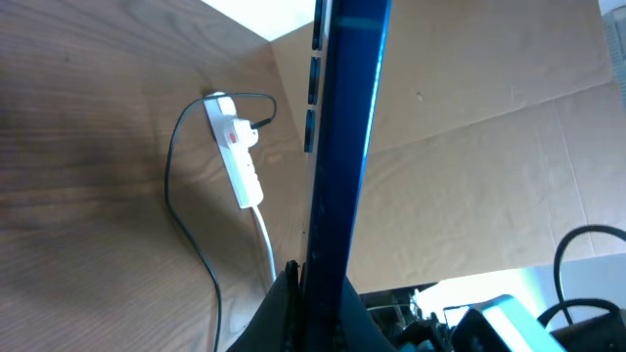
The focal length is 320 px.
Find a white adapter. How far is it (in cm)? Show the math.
Pixel: (236, 136)
Edge pixels: (223, 98), (260, 202)
Size in the image = sqrt((260 - 223)**2 + (202 - 98)**2) = 110 px
Physical size ~ 19.6 cm
Depth = focal length * physical size / size in the image = 320 * 19.6 / 110 = 57.0 cm
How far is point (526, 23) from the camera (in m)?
0.744
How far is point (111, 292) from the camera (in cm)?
30.8
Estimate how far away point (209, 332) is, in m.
0.418
